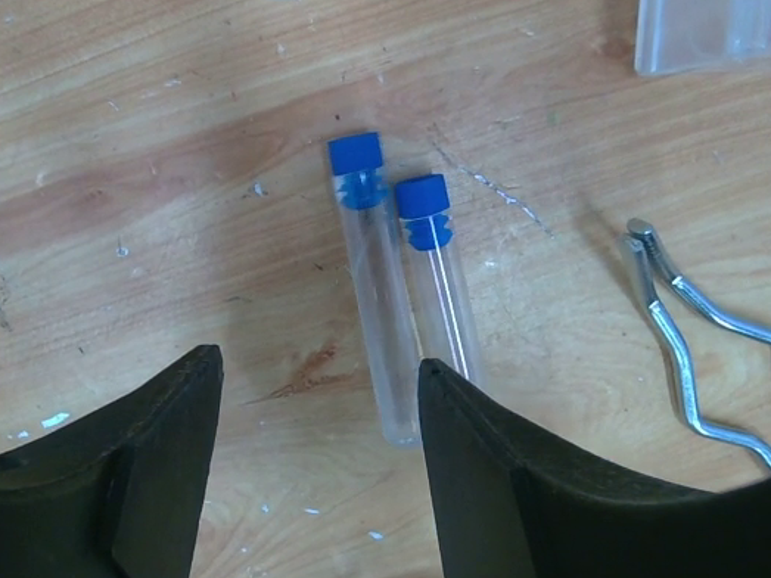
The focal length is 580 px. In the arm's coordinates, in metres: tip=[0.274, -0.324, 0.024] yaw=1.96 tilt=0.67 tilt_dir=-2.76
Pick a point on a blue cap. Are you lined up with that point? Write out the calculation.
Blue cap: pixel (356, 154)
Going straight down, the gripper lands at: (317, 355)
Offset right in the image: about 0.008 m
Offset up in the image: about 0.054 m
Image right, in the arm's axes = (cos(yaw), sin(yaw)) = (cos(1.96), sin(1.96)) = (-0.379, 0.925)
Image up, in the arm's axes = (-sin(yaw), cos(yaw)) = (-0.925, -0.379)
Move = offset right * image right + offset up * image up = 0.008 * (-0.379, 0.925) + 0.054 * (-0.925, -0.379) = (-0.053, -0.013) m
New position = tip + move = (0.274, -0.324) + (-0.053, -0.013) = (0.221, -0.337) m
Length of the move = sqrt((-0.053)^2 + (-0.013)^2) = 0.055 m
Lined up (within 0.02 m)? 0.055 >= 0.02, so no
